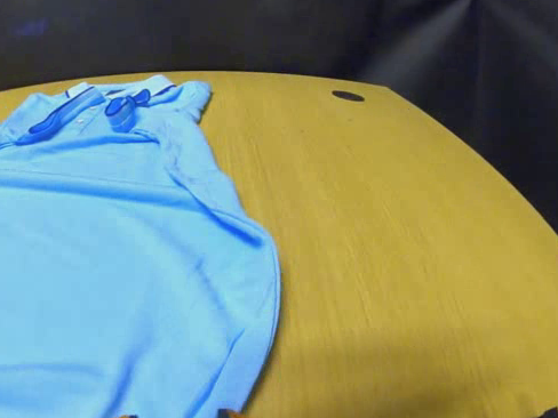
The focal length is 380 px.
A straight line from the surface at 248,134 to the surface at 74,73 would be 17.9 inches long.
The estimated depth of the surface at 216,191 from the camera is 10.9 inches.
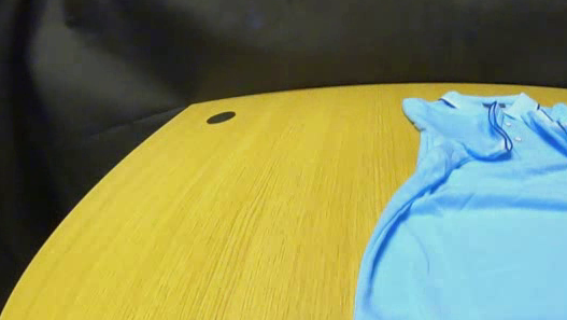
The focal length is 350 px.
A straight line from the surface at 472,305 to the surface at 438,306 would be 0.9 inches long.
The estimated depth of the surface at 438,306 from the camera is 7.3 inches.
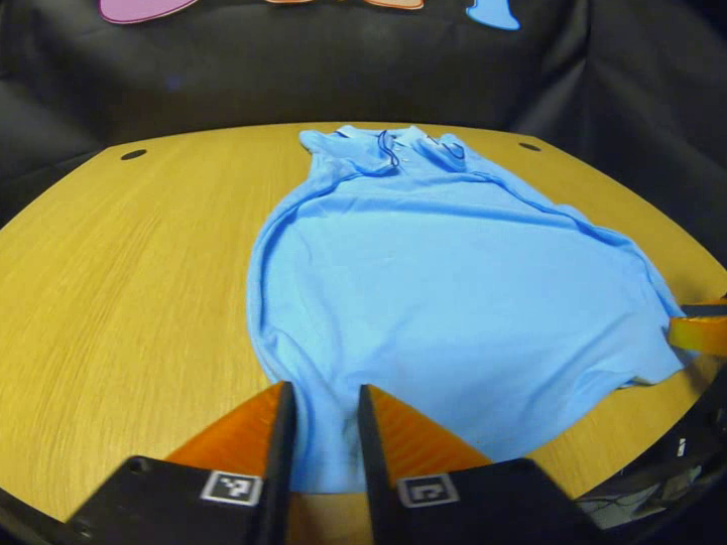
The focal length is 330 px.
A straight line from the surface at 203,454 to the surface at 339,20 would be 28.7 inches long.
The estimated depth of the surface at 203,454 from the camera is 3.0 inches.
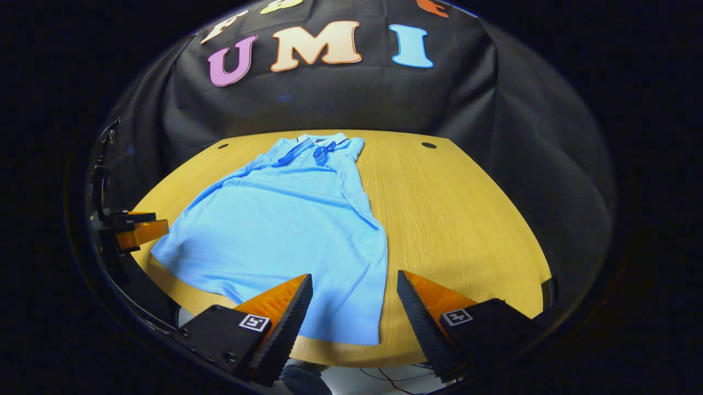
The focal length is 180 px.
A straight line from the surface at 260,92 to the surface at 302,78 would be 7.6 inches long.
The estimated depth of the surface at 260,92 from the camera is 20.4 inches.
